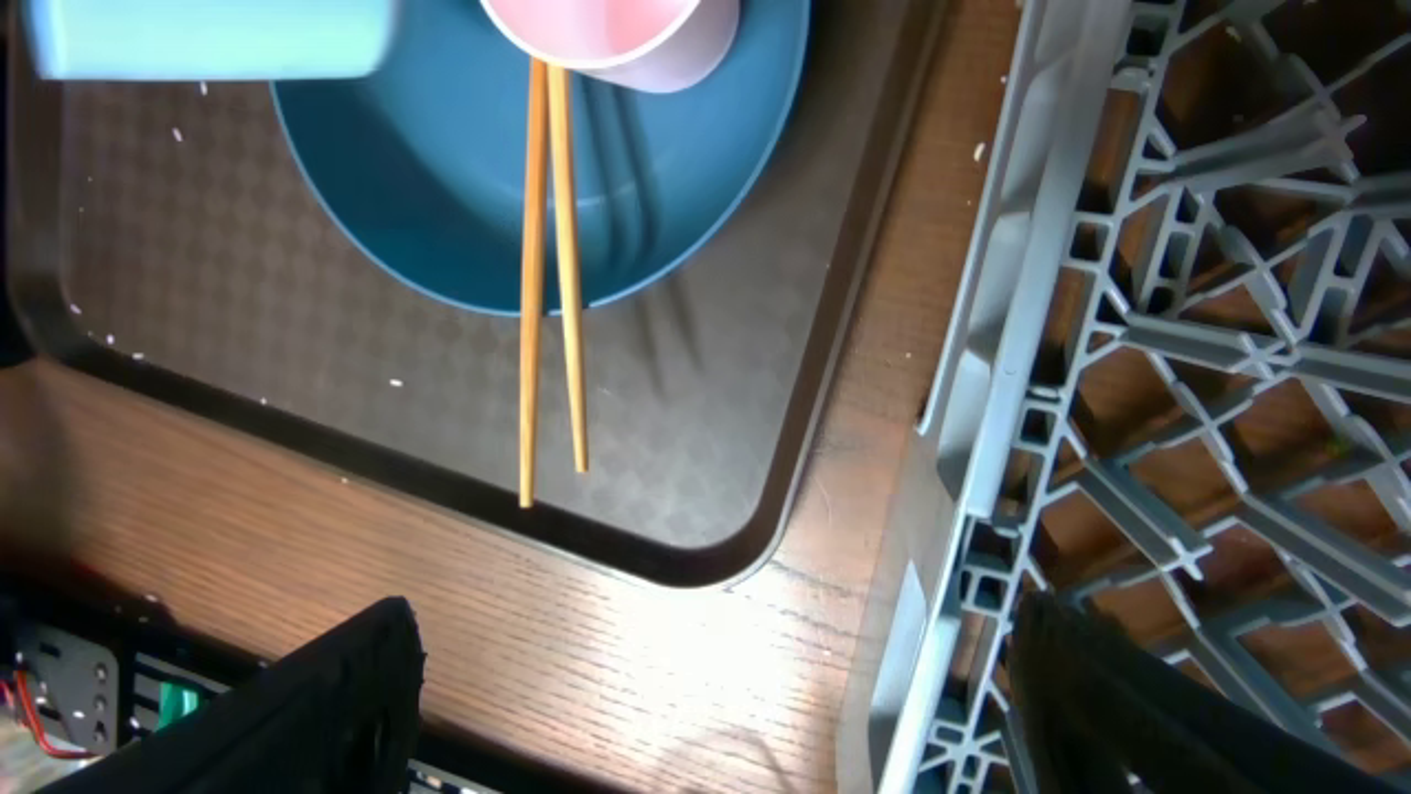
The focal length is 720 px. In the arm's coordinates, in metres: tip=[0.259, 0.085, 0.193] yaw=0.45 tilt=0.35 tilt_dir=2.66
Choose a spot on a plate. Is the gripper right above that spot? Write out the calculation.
Plate: pixel (404, 135)
Where the gripper would land: (809, 409)
Offset right in the image ≈ -0.171 m
Offset up in the image ≈ 0.111 m
Image right, in the arm's axes = (cos(yaw), sin(yaw)) = (cos(0.45), sin(0.45)) = (0.900, 0.435)
Image up, in the arm's axes = (-sin(yaw), cos(yaw)) = (-0.435, 0.900)
Move = offset right × image right + offset up × image up = -0.171 × (0.900, 0.435) + 0.111 × (-0.435, 0.900) = (-0.202, 0.026) m
Goal = tip + move = (0.259, 0.085) + (-0.202, 0.026) = (0.057, 0.111) m
Distance to move = √((-0.202)² + 0.026²) = 0.204 m
Lined up (within 0.02 m)? 0.204 ≥ 0.02, so no
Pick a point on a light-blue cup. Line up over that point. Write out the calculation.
Light-blue cup: pixel (100, 40)
Where the gripper would land: (809, 409)
Offset right in the image ≈ -0.163 m
Offset up in the image ≈ 0.108 m
Image right, in the arm's axes = (cos(yaw), sin(yaw)) = (cos(0.45), sin(0.45)) = (0.900, 0.435)
Image up, in the arm's axes = (-sin(yaw), cos(yaw)) = (-0.435, 0.900)
Move = offset right × image right + offset up × image up = -0.163 × (0.900, 0.435) + 0.108 × (-0.435, 0.900) = (-0.194, 0.026) m
Goal = tip + move = (0.259, 0.085) + (-0.194, 0.026) = (0.065, 0.111) m
Distance to move = √((-0.194)² + 0.026²) = 0.196 m
Already lined up (within 0.02 m)? 0.196 ≥ 0.02, so no
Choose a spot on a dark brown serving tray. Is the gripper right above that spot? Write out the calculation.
Dark brown serving tray: pixel (199, 294)
Where the gripper would land: (809, 409)
Offset right in the image ≈ -0.298 m
Offset up in the image ≈ 0.044 m
Image right, in the arm's axes = (cos(yaw), sin(yaw)) = (cos(0.45), sin(0.45)) = (0.900, 0.435)
Image up, in the arm's axes = (-sin(yaw), cos(yaw)) = (-0.435, 0.900)
Move = offset right × image right + offset up × image up = -0.298 × (0.900, 0.435) + 0.044 × (-0.435, 0.900) = (-0.287, -0.090) m
Goal = tip + move = (0.259, 0.085) + (-0.287, -0.090) = (-0.028, -0.005) m
Distance to move = √((-0.287)² + (-0.090)²) = 0.301 m
Lined up (within 0.02 m)? 0.301 ≥ 0.02, so no
